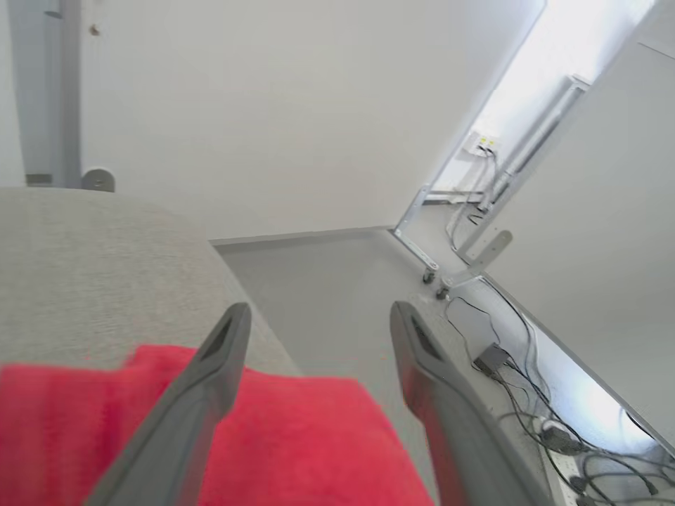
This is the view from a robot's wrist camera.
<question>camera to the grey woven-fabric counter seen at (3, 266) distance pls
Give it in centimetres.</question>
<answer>22.9</answer>
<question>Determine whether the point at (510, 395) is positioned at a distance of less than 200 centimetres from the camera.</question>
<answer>Yes</answer>
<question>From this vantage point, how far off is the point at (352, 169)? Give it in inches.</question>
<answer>34.5</answer>
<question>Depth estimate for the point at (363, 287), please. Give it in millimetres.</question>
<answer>1028</answer>
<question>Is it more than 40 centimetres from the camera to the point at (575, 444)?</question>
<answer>Yes</answer>
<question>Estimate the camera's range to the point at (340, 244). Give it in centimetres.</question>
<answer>113.7</answer>
